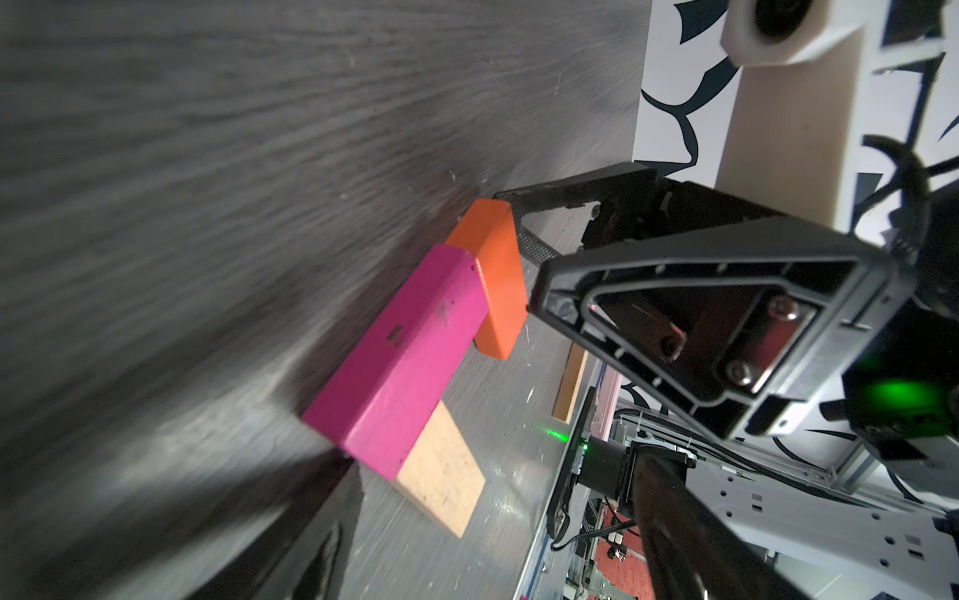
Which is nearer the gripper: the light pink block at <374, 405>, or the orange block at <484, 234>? light pink block
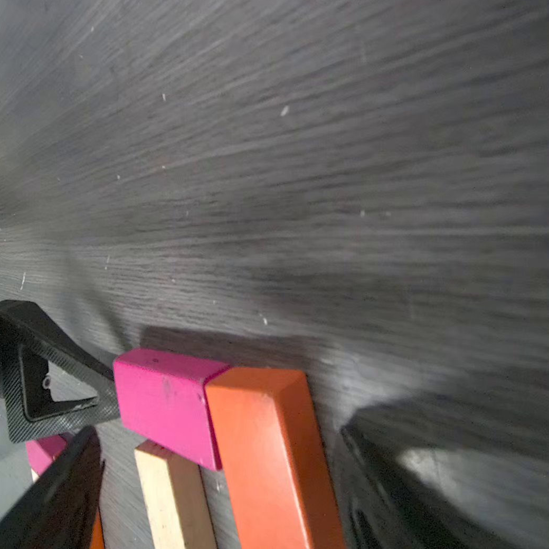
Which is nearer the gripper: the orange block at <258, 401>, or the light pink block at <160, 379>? orange block
